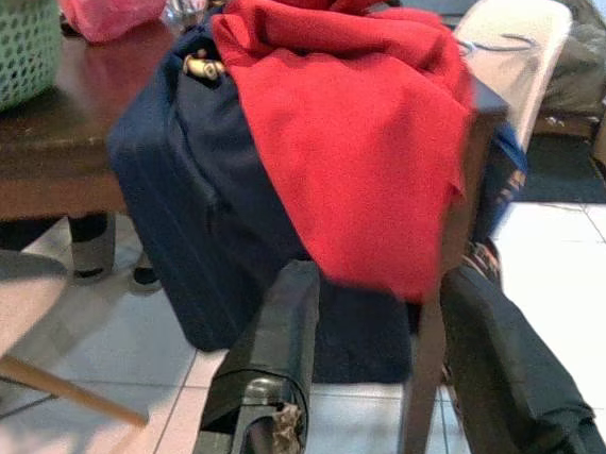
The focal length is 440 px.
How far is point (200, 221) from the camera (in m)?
0.358
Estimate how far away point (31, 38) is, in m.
0.363
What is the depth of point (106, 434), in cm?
86.8
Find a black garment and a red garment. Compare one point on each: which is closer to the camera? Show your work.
Black garment: pixel (216, 231), depth ≈ 35.3 cm
Red garment: pixel (355, 96), depth ≈ 31.0 cm
Comparison: 31.0 < 35.3
Closer: red garment
